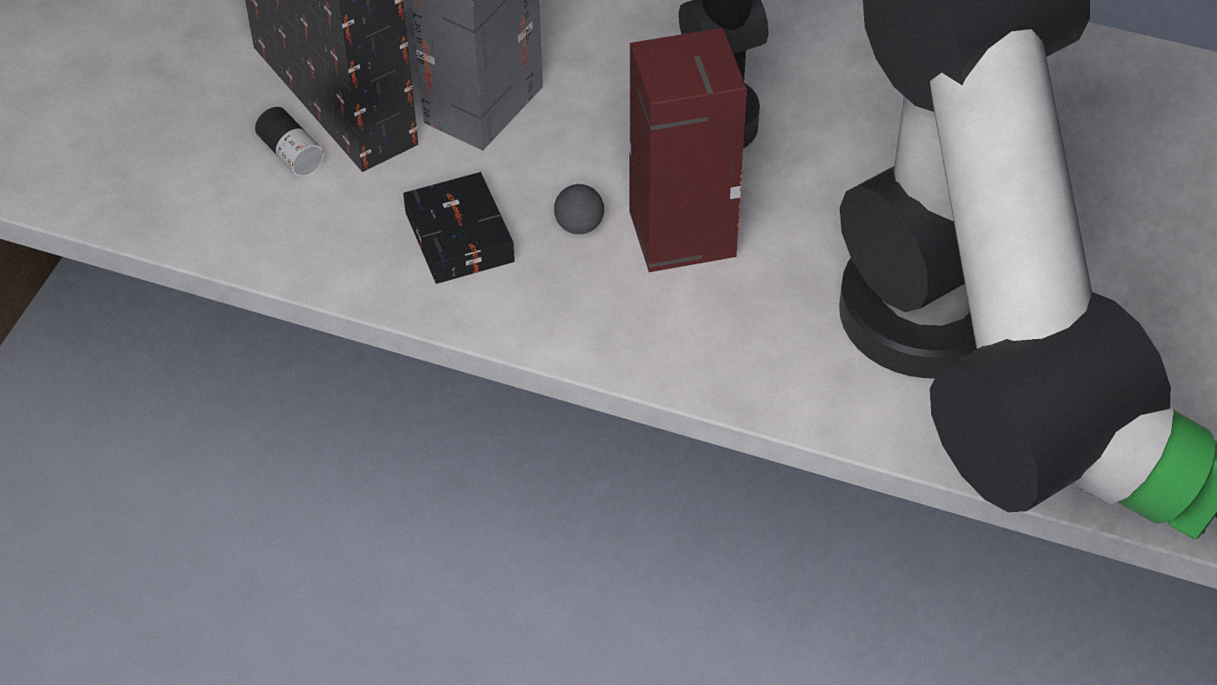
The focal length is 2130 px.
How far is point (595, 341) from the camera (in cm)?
174.5
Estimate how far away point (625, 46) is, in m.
1.967
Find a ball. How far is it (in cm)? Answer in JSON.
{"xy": [579, 209], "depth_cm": 178.7}
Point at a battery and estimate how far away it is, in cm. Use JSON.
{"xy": [289, 141], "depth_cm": 184.8}
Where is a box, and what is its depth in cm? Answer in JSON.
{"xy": [458, 228], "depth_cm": 178.9}
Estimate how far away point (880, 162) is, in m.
1.872
